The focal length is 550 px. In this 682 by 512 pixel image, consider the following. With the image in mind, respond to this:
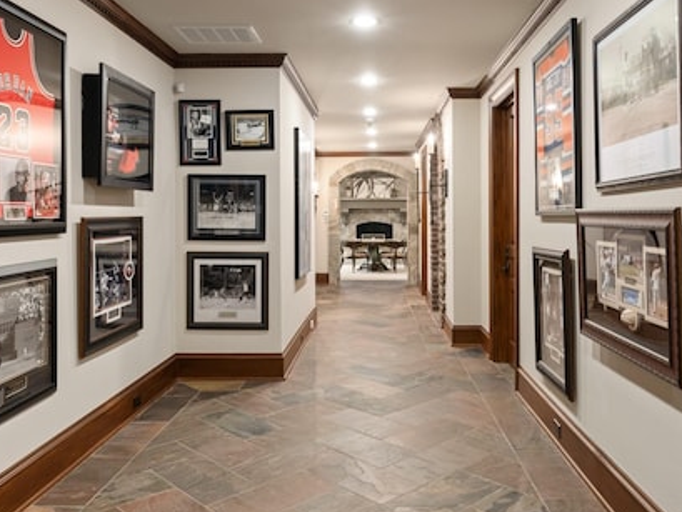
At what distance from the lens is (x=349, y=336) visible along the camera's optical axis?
21.1 ft

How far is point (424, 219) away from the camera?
9.15m

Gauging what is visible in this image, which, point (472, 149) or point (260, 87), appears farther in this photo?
point (472, 149)

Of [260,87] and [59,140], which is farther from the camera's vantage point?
[260,87]

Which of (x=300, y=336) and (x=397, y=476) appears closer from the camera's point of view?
(x=397, y=476)

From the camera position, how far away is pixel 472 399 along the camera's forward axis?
411 centimetres

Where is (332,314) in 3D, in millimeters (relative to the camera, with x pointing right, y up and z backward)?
(-104, -827, -7899)

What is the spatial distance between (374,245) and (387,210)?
1.92 m

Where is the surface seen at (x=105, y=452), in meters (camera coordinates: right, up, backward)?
(-1.36, -1.14, -3.32)

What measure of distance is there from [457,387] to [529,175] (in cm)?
178

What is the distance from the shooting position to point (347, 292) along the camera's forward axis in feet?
33.5

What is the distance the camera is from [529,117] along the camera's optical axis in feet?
12.3

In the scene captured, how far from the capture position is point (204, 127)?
15.1 ft

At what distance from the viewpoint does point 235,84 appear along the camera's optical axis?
460 cm

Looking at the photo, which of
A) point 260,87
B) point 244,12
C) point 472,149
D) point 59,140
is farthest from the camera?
point 472,149

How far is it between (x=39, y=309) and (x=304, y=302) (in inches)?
137

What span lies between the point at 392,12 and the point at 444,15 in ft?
1.15

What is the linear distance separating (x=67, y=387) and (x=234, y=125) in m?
2.41

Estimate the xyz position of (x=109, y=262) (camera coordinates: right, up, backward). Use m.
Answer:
(-1.44, -0.04, -3.54)

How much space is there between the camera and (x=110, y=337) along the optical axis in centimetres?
356

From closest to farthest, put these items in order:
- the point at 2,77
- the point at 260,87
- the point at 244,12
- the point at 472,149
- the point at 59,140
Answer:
the point at 2,77, the point at 59,140, the point at 244,12, the point at 260,87, the point at 472,149

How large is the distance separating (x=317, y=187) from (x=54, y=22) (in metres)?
8.22

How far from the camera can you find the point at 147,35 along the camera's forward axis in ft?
13.1
